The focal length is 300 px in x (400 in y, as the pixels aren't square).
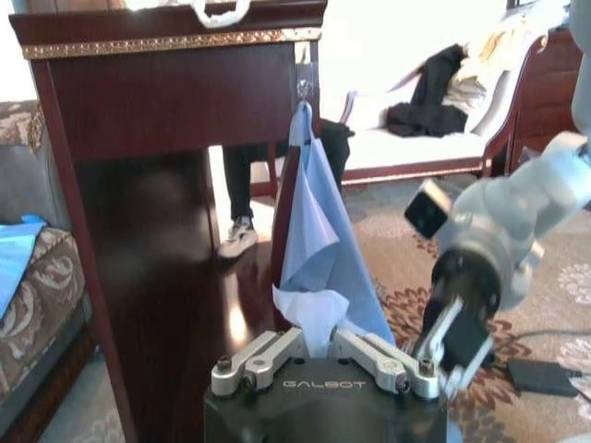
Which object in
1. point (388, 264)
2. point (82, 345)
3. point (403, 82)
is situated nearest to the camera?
point (82, 345)

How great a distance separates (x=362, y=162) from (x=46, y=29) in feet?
5.781

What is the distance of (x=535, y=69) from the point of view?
2.032m

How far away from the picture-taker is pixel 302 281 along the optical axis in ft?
1.859

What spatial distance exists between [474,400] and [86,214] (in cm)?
108.2

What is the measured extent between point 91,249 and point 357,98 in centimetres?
231.1

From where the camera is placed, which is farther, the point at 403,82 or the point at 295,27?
the point at 403,82

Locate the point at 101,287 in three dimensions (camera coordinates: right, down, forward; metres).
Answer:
(-0.364, 0.088, 0.551)

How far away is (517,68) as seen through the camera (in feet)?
6.525

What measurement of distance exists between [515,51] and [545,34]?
0.681ft

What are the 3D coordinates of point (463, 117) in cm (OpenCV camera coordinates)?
(113.6, -55.4, 207.1)

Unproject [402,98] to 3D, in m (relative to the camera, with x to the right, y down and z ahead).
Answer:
(0.868, -0.795, 2.523)

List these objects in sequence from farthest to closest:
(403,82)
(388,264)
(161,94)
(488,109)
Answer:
(403,82), (488,109), (388,264), (161,94)

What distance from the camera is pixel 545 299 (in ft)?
4.196

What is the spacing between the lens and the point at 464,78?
6.880 feet

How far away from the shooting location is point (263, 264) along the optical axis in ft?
5.078

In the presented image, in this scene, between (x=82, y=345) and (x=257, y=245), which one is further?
(x=257, y=245)

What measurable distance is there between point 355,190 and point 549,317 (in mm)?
1403

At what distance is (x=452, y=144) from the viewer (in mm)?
2081

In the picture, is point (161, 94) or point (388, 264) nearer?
point (161, 94)

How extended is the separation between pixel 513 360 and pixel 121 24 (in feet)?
4.213

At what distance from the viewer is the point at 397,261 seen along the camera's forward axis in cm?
158.3

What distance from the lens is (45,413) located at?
2.746 feet
